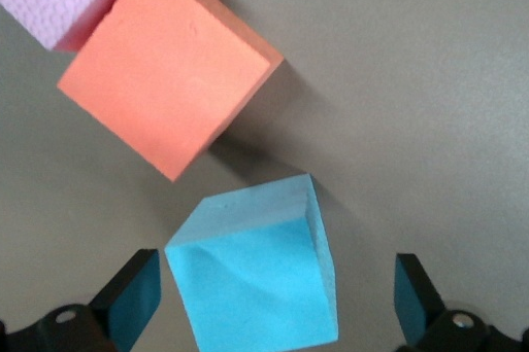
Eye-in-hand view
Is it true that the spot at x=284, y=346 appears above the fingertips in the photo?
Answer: No.
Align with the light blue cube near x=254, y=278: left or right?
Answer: Pretty sure it's left.
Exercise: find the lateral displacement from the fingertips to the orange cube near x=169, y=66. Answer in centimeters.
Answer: About 4.0 centimeters left.
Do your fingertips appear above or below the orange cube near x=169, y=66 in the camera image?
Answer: In the camera image, the fingertips are below the orange cube near x=169, y=66.
